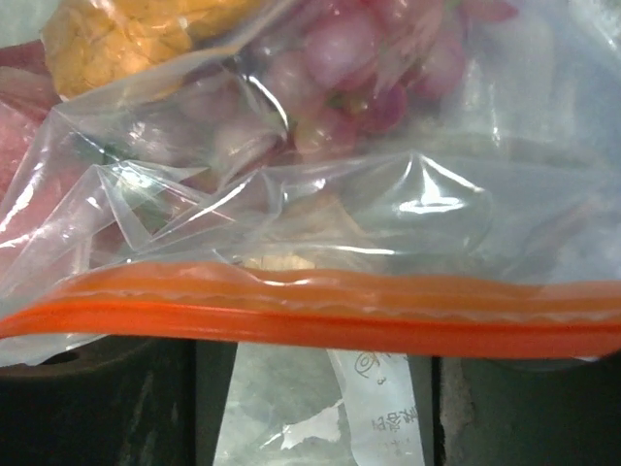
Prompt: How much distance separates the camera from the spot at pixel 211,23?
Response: About 10.0 centimetres.

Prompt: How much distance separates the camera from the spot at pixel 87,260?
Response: About 13.3 centimetres.

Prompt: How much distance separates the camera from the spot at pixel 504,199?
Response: About 13.7 centimetres.

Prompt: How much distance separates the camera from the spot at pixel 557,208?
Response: About 13.3 centimetres.

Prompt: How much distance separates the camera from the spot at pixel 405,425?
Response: About 17.5 centimetres.

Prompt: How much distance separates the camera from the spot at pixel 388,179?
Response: About 14.1 centimetres.

